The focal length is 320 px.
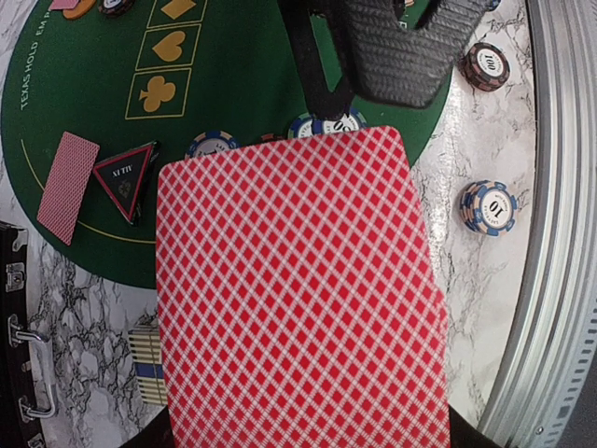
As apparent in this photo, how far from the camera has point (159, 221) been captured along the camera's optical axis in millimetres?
71

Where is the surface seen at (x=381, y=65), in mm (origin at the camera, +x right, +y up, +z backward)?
(14, 29, -49)

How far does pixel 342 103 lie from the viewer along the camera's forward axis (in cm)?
14.2

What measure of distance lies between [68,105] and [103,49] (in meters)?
0.062

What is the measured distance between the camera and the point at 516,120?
0.216m

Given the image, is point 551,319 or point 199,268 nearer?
point 199,268

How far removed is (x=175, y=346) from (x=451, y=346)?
0.225 metres

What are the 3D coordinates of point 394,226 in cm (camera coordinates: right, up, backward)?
(1.9, 0.1, -6.6)

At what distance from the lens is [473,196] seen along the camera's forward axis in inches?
7.98

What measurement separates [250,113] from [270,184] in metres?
0.171

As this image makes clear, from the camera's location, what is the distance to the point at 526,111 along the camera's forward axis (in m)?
0.216

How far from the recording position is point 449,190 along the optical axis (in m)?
0.219

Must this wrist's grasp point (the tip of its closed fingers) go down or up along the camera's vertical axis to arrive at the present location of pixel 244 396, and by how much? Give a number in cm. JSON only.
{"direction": "up", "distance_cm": 1.8}

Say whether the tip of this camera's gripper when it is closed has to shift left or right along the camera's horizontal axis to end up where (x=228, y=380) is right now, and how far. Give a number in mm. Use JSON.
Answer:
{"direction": "left", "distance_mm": 17}

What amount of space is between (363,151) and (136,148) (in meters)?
0.204

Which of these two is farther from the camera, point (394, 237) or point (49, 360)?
point (49, 360)

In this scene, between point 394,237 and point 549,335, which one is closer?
point 394,237

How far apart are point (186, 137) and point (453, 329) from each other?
25.5cm

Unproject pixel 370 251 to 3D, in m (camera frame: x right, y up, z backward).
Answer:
(0.014, -0.004, -0.065)

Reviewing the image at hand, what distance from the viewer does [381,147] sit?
0.071m

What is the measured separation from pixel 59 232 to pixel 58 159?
0.068 m

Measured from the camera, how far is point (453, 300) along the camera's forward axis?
0.723 feet

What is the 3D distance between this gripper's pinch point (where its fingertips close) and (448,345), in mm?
175

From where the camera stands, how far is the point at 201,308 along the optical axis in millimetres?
65

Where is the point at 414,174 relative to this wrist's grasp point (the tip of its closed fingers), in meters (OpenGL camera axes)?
(0.080, 0.094, -0.126)
